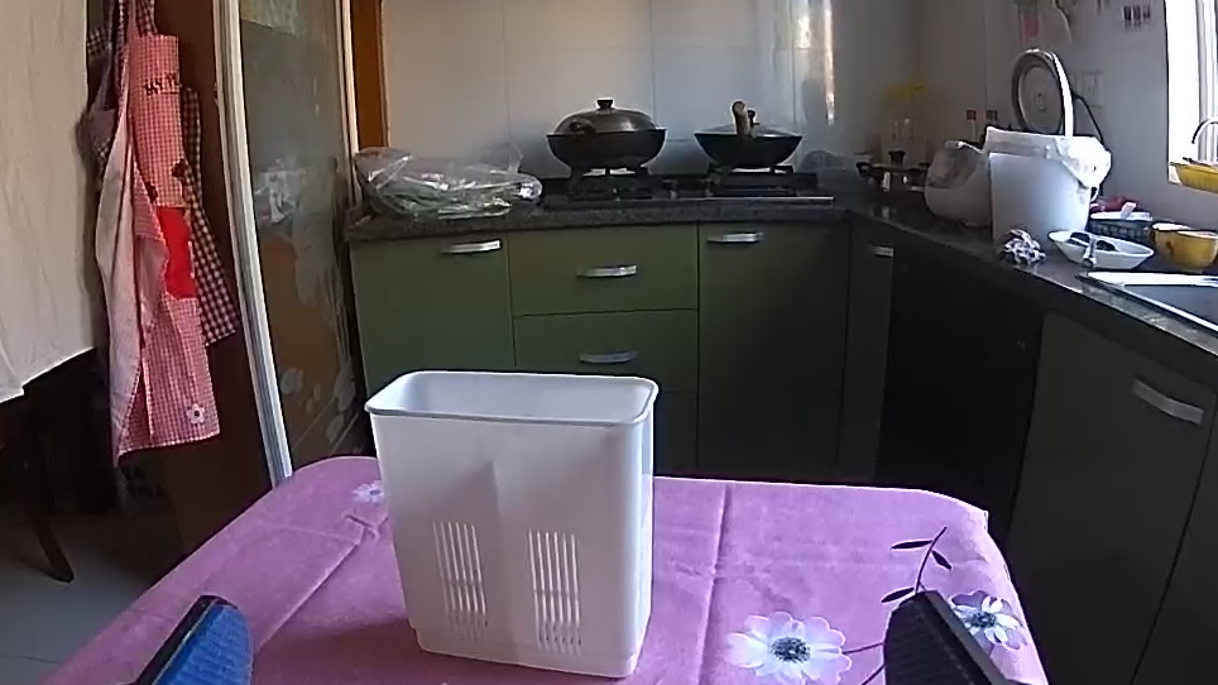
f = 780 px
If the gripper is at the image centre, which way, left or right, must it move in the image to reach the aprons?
left
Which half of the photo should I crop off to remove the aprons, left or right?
left
